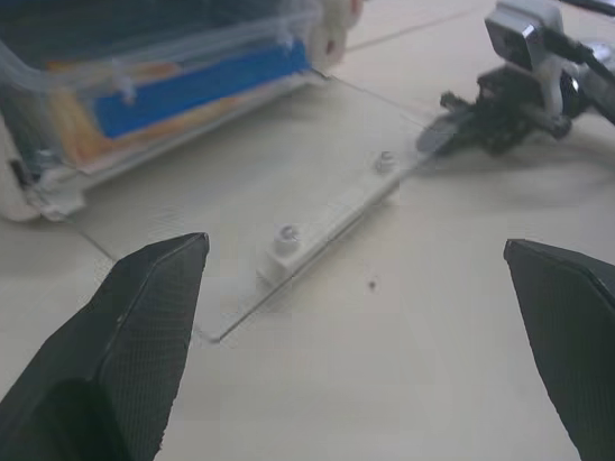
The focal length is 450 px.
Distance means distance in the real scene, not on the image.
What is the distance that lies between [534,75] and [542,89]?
1.4 cm

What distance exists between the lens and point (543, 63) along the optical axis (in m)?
0.320

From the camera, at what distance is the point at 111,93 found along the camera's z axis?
23.6 cm

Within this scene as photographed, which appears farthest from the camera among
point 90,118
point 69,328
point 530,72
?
point 530,72

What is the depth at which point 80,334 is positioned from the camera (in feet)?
0.208

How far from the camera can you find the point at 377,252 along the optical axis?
273 mm

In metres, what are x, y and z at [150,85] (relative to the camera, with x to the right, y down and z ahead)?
(-0.087, -0.081, 0.248)

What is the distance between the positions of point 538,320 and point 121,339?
74mm

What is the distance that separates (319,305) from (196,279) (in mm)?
156

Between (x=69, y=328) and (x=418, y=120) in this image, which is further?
(x=418, y=120)

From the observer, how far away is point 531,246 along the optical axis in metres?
0.090

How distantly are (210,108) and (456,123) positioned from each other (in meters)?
0.200

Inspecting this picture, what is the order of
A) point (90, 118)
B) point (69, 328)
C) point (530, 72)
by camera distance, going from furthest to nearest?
point (530, 72)
point (90, 118)
point (69, 328)

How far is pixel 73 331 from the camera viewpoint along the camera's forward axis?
6.4 cm

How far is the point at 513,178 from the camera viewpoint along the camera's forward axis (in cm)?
33.5

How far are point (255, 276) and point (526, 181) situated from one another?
223mm

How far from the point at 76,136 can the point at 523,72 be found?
0.322m

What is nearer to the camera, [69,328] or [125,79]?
[69,328]

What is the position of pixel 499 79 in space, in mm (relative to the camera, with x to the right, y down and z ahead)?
(159, -126, 356)

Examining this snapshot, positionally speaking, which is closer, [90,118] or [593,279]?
[593,279]

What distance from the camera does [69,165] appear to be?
23.7 centimetres

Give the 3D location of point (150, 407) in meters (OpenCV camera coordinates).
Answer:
(-0.025, 0.028, 0.071)

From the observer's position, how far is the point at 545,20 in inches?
11.82
